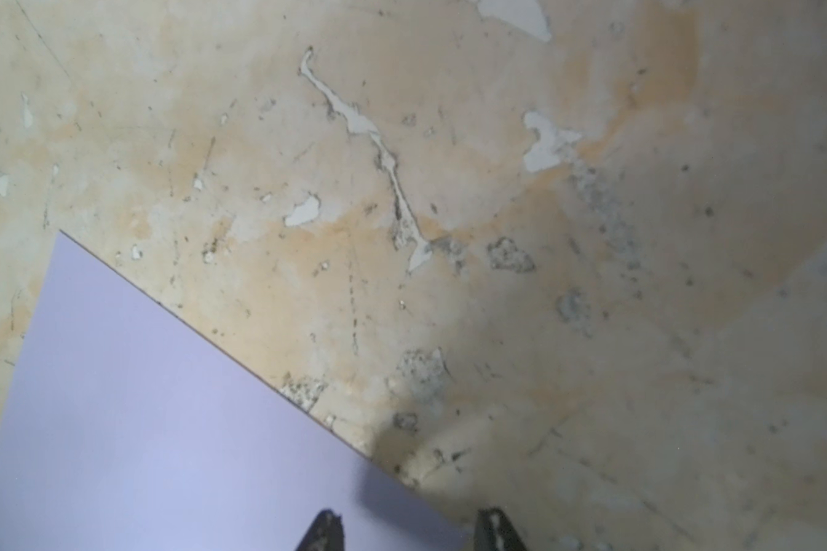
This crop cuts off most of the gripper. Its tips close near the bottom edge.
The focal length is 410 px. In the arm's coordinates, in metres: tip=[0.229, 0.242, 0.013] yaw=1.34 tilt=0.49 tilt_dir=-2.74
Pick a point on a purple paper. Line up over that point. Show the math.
Purple paper: at (164, 479)
Spot straight below the gripper: (409, 514)
Error right in the picture ≈ -0.078 m
Error up in the picture ≈ -0.004 m
Picture right, in the arm's axes = (cos(yaw), sin(yaw)) = (cos(1.34), sin(1.34)) = (0.229, 0.973)
Picture up, in the arm's axes = (-sin(yaw), cos(yaw)) = (-0.973, 0.229)
Move = error right × picture right + error up × picture up = -0.078 × (0.229, 0.973) + (-0.004) × (-0.973, 0.229) = (-0.014, -0.077) m
Goal = tip + move = (0.229, 0.242) + (-0.014, -0.077) = (0.215, 0.165) m
Distance to move = √((-0.014)² + (-0.077)²) = 0.078 m
Lined up before moving (within 0.02 m)? 0.078 ≥ 0.02, so no
